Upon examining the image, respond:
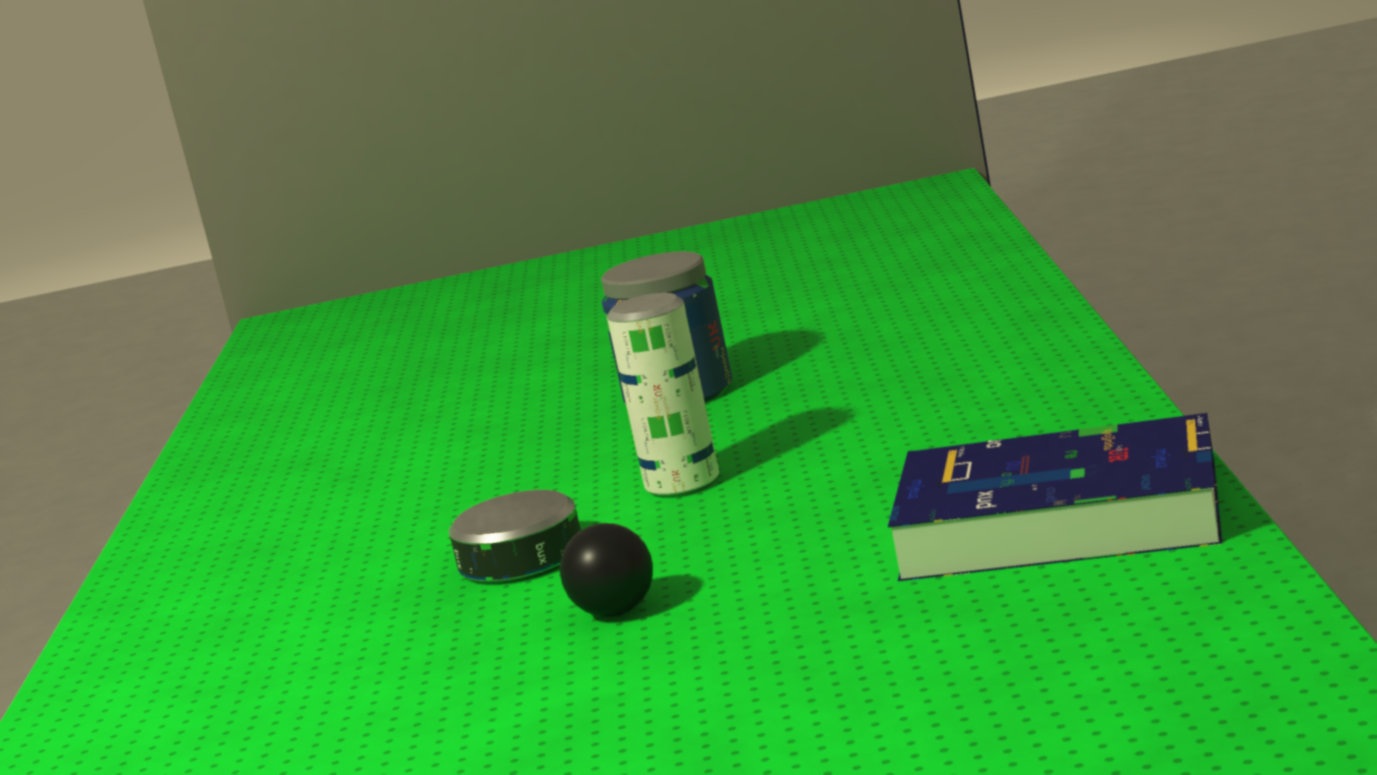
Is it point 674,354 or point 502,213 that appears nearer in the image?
point 674,354

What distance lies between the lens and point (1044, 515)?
1.324 metres

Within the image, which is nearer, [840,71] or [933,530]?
[933,530]

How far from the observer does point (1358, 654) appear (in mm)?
1141

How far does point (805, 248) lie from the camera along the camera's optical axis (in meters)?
2.189

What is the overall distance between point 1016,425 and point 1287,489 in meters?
1.550

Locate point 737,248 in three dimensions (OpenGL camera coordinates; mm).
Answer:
(48, 136, -2245)

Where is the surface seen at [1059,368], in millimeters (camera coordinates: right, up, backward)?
(272, 14, -1677)

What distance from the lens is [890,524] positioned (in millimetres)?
1343

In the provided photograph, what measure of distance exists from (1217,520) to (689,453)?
1.256ft

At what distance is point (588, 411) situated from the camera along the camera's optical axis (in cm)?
181.4

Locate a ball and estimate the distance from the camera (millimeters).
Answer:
(606,569), 1358 millimeters

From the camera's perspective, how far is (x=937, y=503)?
1.362 metres

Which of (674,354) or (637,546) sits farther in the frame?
(674,354)

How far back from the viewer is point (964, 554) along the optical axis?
4.397 ft

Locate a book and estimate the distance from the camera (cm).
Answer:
[1056,498], 133.0 cm

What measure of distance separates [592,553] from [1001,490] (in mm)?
246

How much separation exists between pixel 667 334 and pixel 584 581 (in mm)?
239

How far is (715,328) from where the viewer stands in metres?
1.771
